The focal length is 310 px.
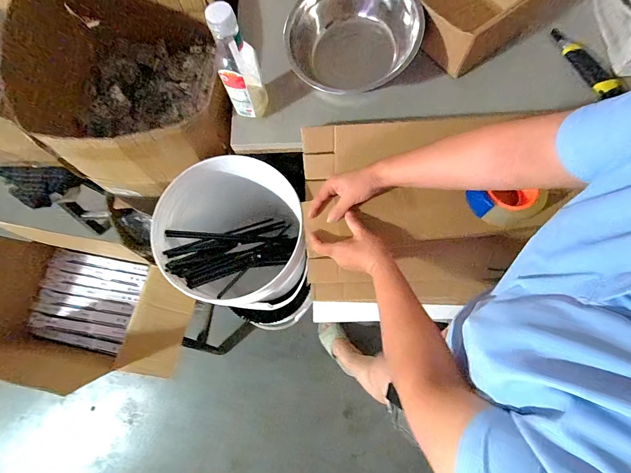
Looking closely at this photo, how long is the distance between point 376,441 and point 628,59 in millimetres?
1347

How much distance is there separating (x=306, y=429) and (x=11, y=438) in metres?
1.19

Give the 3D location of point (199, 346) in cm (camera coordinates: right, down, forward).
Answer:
(-41.2, 39.1, 111.3)

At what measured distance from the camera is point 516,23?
2.064 feet

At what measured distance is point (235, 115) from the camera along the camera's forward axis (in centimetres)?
60.6

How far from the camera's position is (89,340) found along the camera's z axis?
793 mm

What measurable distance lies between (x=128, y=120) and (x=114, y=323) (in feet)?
1.80

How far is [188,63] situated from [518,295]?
1001 mm

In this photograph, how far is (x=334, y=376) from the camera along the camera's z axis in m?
1.32

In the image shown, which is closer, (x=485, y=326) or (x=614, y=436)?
(x=614, y=436)

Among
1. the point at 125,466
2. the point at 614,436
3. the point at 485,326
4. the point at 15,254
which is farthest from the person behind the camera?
the point at 125,466

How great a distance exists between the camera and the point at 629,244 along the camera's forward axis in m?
0.23

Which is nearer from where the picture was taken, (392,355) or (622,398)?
(622,398)

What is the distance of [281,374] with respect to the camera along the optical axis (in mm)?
1309

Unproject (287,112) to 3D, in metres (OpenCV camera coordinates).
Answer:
(-0.055, -0.250, 0.615)

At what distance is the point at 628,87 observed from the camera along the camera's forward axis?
1.981 ft

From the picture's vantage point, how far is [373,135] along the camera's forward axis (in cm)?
56.8

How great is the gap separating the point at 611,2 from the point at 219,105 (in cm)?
75.8

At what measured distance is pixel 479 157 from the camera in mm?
413

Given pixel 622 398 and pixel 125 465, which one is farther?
pixel 125 465

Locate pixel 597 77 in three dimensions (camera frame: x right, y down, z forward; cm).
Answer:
(54.4, -30.9, 59.2)

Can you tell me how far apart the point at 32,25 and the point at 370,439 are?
5.350ft

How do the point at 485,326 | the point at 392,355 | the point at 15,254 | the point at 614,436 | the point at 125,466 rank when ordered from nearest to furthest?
the point at 614,436
the point at 485,326
the point at 392,355
the point at 15,254
the point at 125,466
